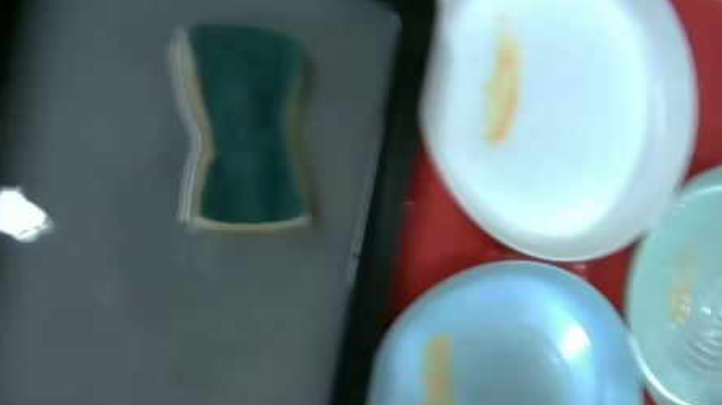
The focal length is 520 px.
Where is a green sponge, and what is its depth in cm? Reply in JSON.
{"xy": [238, 63], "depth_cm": 22.9}
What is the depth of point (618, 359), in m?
0.324
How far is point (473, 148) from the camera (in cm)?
29.7
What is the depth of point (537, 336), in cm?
31.7
